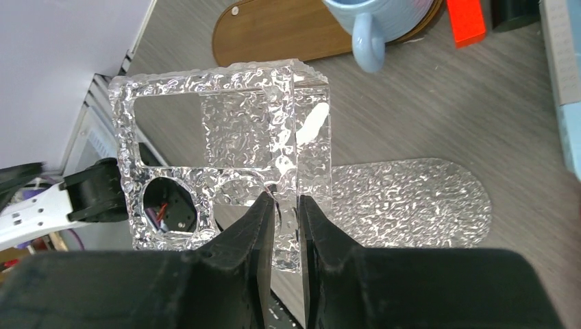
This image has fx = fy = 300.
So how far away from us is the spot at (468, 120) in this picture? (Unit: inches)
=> 12.1 in
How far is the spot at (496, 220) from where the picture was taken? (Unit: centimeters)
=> 29.9 cm
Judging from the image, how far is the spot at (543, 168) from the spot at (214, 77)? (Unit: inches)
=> 12.3 in
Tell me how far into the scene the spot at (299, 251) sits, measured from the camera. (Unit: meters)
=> 0.144 m
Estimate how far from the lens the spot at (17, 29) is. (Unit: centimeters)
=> 49.8 cm
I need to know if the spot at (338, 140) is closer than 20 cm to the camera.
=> Nope
